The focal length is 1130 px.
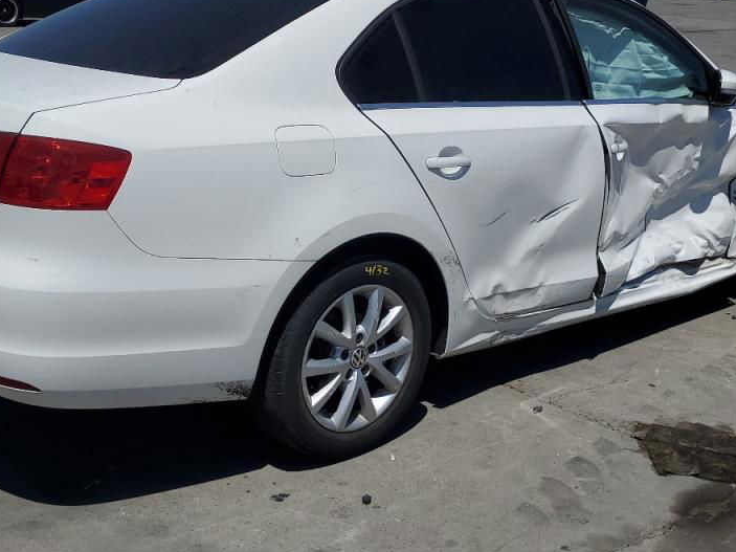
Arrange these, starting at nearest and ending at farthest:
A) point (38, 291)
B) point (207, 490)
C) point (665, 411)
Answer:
point (38, 291), point (207, 490), point (665, 411)

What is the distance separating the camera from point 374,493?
3812 millimetres

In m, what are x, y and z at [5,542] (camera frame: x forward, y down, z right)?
(3.40, 0.79, -1.07)

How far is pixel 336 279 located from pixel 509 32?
1.40m

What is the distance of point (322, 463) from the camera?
3.97m

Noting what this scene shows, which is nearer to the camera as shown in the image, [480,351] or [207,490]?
[207,490]

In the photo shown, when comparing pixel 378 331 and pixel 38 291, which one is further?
pixel 378 331

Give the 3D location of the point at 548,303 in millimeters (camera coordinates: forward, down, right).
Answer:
(4528, 106, 713)

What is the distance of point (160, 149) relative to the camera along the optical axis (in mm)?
3297

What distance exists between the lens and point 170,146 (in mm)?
3315

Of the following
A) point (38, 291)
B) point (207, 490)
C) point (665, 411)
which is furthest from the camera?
point (665, 411)

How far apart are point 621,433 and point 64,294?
7.27ft

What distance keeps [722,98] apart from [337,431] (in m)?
2.65

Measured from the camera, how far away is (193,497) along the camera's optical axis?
3.74 m

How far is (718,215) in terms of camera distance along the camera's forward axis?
5.45m

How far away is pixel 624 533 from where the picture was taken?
3.64 m

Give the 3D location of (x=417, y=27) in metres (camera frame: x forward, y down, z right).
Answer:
(4.12, -0.91, 0.18)

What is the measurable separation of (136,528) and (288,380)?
648 millimetres

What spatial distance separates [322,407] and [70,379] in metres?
0.93

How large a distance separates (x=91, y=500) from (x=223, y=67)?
1.45 meters

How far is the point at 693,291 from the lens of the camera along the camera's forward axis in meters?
5.36

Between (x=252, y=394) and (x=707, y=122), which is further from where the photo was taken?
(x=707, y=122)

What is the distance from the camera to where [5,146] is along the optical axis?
324 cm
